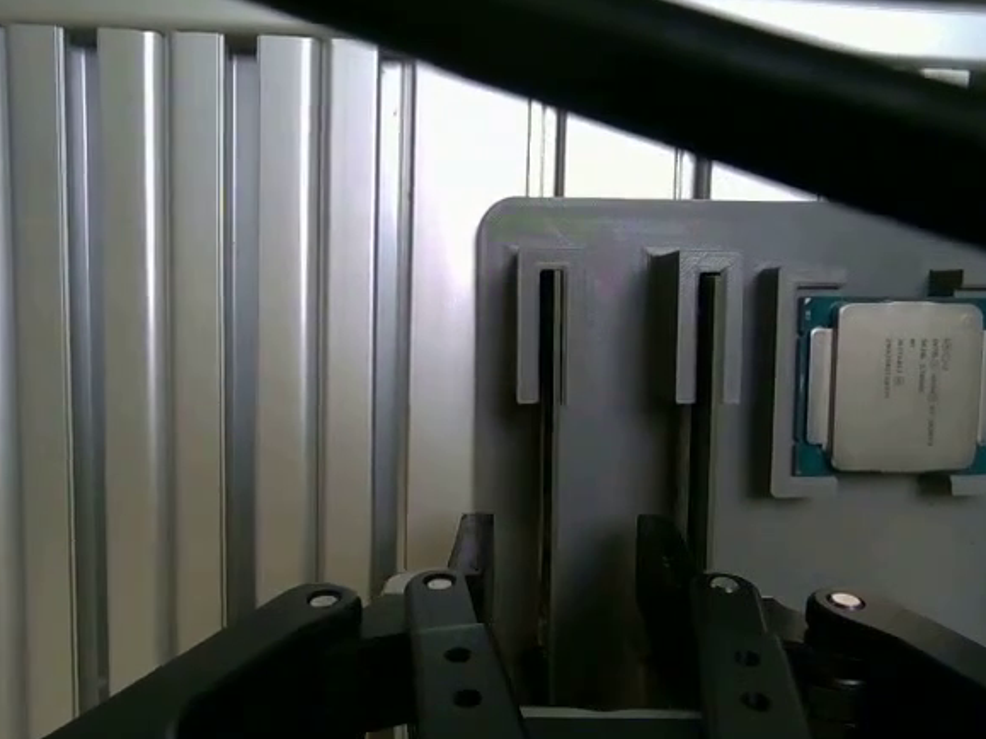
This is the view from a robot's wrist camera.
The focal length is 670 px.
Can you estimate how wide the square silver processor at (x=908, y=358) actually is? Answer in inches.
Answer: 1.5 in
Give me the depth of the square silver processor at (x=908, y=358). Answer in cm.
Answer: 16.3 cm
